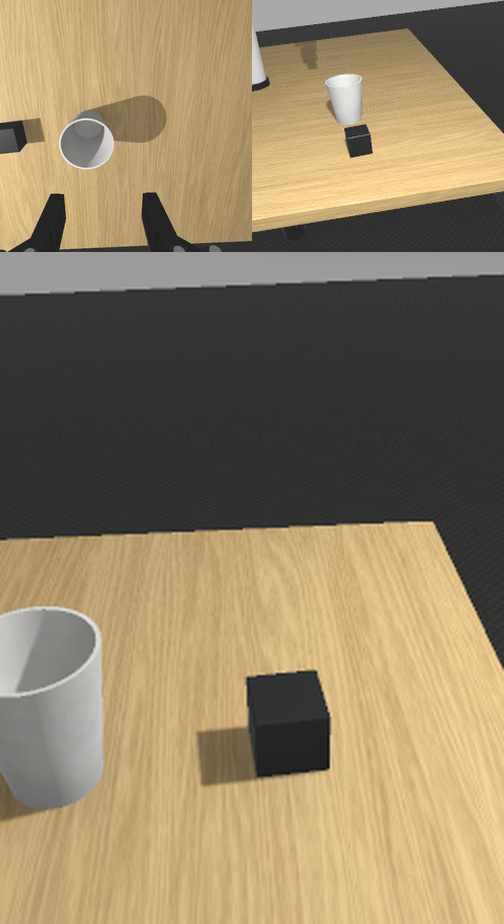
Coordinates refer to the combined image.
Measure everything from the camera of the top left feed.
Looking through the camera, the cup is about 42.6 cm away.
The horizontal offset in the image from the tool tip to the cup is 3.1 cm left.
The lateral move that lines the hand up with the block is 17.3 cm left.
